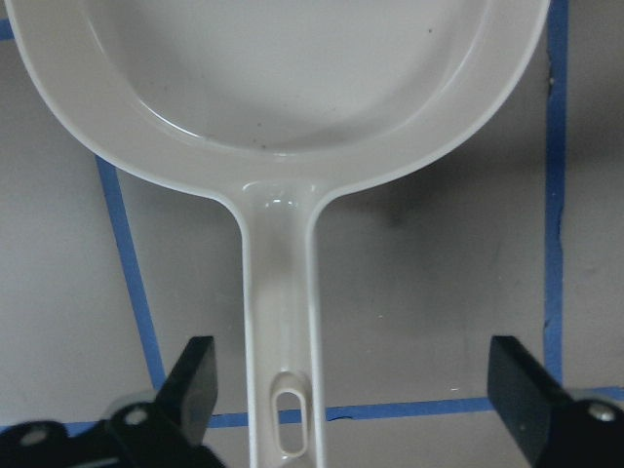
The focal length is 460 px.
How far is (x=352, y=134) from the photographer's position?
9.24 inches

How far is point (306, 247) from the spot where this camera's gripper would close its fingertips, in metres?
0.05

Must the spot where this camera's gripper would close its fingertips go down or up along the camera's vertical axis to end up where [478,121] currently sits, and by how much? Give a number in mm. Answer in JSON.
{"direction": "up", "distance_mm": 84}

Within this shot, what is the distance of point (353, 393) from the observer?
0.28m

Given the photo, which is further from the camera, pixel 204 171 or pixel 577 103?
pixel 577 103

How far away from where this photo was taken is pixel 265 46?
22.5 centimetres

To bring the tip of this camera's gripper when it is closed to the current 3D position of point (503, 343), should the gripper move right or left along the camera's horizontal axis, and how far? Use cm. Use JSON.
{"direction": "right", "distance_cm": 4.3}

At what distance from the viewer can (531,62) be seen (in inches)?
8.90

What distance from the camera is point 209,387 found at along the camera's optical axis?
13.5 centimetres

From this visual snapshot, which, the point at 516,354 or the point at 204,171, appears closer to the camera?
the point at 516,354

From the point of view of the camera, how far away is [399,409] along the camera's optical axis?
28.0 cm

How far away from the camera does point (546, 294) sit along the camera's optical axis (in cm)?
25.8

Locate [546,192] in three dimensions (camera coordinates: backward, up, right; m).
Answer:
(-0.242, 0.021, 0.120)

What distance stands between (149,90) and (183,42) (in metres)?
0.03

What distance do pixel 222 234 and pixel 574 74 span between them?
0.653 ft

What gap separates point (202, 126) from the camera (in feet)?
0.77

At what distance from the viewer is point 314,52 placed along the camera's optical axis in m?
0.23

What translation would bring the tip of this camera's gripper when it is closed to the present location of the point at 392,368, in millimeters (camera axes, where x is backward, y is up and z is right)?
(-114, -42, 32)

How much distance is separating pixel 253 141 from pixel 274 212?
0.06 m

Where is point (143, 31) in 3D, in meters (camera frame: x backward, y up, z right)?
(-0.220, 0.097, -0.085)

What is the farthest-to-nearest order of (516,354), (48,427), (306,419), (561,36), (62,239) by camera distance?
(62,239), (561,36), (306,419), (516,354), (48,427)

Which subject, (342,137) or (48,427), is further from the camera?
(342,137)

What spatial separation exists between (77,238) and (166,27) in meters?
0.12

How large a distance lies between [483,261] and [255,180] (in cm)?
13.7

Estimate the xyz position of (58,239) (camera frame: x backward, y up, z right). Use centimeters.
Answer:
(-25.7, -0.4, -14.8)

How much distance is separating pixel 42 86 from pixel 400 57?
0.16 metres

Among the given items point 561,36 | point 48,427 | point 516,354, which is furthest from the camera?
point 561,36
